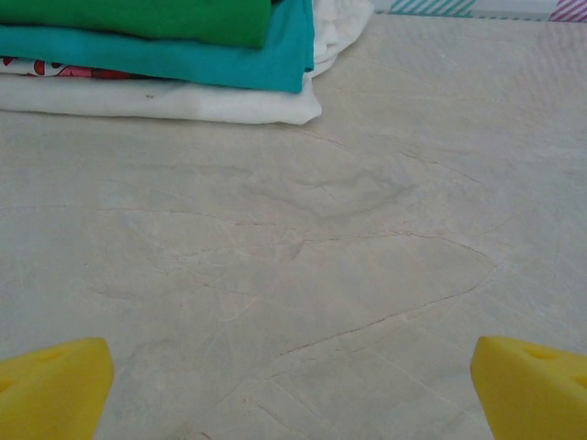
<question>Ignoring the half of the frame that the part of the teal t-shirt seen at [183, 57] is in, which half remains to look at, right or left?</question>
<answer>right</answer>
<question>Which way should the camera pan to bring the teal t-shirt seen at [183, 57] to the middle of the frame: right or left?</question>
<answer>left</answer>
